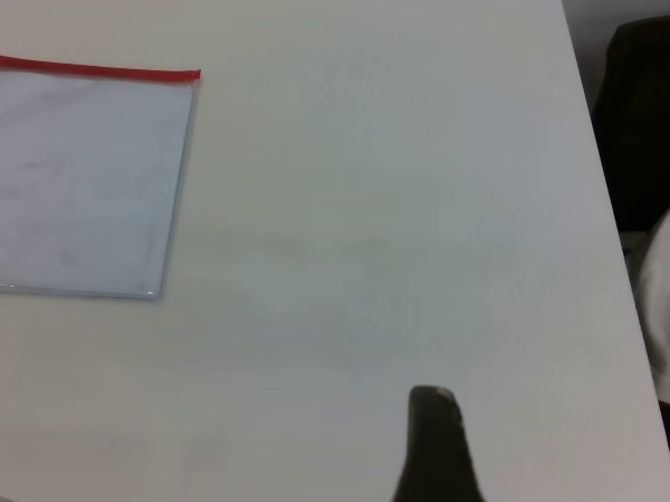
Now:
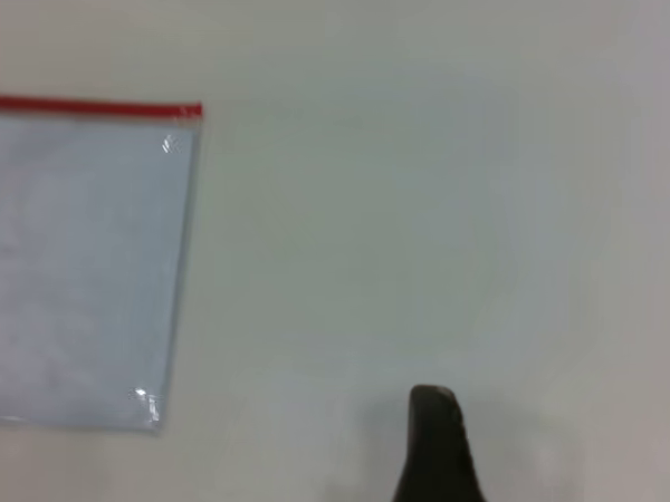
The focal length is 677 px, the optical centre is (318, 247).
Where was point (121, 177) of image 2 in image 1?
[130, 120]
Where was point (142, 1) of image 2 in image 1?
[152, 9]
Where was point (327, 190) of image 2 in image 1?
[301, 132]
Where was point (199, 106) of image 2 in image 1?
[198, 72]
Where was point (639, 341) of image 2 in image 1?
[560, 238]
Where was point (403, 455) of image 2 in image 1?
[370, 319]
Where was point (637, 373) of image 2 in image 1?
[560, 260]
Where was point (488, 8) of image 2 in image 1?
[422, 22]
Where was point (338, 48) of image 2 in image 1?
[308, 42]
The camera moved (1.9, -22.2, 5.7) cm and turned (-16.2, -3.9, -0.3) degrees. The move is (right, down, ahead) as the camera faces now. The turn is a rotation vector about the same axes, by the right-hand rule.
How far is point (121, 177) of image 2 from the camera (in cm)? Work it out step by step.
Match in image 1: (130, 120)
Lens distortion: small
Without the rotation = (130, 120) rotated by (16.2, 3.9, 0.3) degrees = (164, -92)
Parallax in y = -92 − 177 = -269 px
Pixels from centre = -92 − 247 = -339 px
Depth = (focal length × move down − pixels from centre × move ahead) / parallax = (677 × (-22.2) − (-339) × 5.7) / (-269) = (-15029.4 − (-1932.3)) / (-269) = -13097.1 / (-269) = 48.7 cm
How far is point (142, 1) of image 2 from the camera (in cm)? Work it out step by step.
Match in image 1: (152, 9)
Lens distortion: small
Without the rotation = (152, 9) rotated by (16.2, 3.9, 0.3) degrees = (180, -232)
Parallax in y = -232 − 1 = -233 px
Pixels from centre = -232 − 247 = -479 px
Depth = (focal length × move down − pixels from centre × move ahead) / parallax = (677 × (-22.2) − (-479) × 5.7) / (-233) = (-15029.4 − (-2730.3)) / (-233) = -12299.1 / (-233) = 52.8 cm
